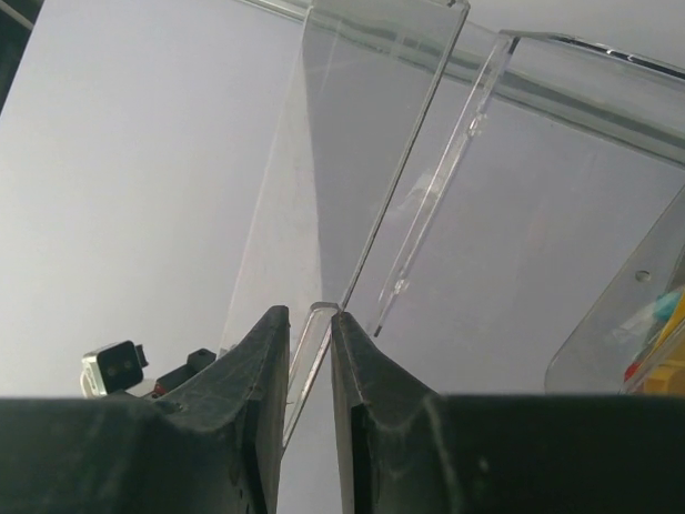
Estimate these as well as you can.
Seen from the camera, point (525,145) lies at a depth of 66.1 cm.
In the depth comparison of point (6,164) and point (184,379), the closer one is point (184,379).
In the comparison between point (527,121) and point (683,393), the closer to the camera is point (683,393).
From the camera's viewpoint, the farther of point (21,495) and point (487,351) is point (487,351).
